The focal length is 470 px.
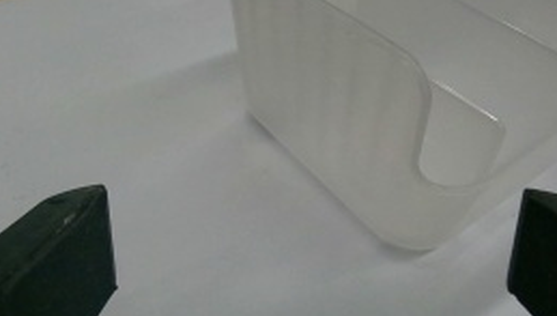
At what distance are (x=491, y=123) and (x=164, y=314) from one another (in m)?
0.137

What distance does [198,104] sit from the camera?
26.2cm

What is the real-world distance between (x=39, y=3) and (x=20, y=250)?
326mm

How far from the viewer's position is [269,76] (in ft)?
0.681

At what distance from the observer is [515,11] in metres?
0.241

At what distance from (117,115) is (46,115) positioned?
3.9 cm

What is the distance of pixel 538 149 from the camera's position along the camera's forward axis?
0.178 metres

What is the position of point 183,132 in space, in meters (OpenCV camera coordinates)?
(-0.050, -0.013, 0.246)

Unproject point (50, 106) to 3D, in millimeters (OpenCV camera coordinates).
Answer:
(-127, -29, 257)

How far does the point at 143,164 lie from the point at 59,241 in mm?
159

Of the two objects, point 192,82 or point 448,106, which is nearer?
point 448,106

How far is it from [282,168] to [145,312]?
9.3 cm

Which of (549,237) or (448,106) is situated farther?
(448,106)

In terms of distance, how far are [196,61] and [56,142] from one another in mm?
98

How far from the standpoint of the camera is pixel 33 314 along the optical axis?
65mm

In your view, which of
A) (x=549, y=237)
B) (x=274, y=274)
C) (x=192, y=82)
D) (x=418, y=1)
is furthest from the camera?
(x=192, y=82)

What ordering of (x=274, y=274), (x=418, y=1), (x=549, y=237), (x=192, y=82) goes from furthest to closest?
(x=192, y=82) → (x=418, y=1) → (x=274, y=274) → (x=549, y=237)

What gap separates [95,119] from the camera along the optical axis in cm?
25.1

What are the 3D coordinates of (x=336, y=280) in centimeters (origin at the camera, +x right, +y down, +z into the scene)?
(2.3, 4.9, 18.6)

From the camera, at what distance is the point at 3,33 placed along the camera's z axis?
1.012 feet

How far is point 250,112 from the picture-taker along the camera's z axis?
0.807ft

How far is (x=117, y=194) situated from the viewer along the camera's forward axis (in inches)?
8.45

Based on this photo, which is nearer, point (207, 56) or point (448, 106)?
point (448, 106)
